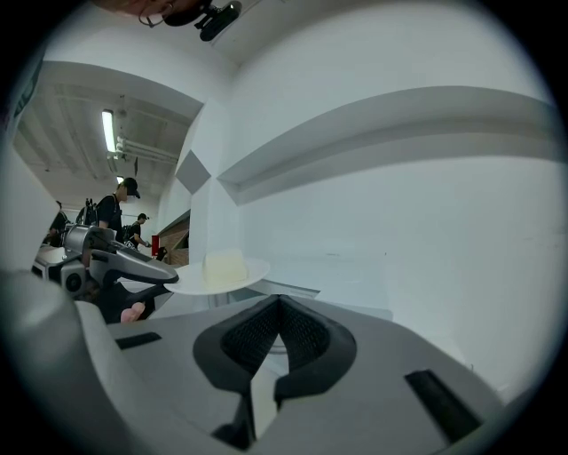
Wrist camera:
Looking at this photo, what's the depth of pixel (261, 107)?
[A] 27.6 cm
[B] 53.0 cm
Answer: B
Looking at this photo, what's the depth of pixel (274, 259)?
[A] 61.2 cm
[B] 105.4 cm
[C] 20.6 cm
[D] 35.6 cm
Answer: A
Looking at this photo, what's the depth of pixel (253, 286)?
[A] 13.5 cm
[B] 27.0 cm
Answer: B
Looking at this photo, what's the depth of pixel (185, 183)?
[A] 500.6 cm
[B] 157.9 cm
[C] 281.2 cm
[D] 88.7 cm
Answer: D
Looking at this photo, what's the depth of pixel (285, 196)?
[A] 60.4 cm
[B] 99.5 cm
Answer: A
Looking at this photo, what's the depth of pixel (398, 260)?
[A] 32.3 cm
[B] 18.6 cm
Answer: A
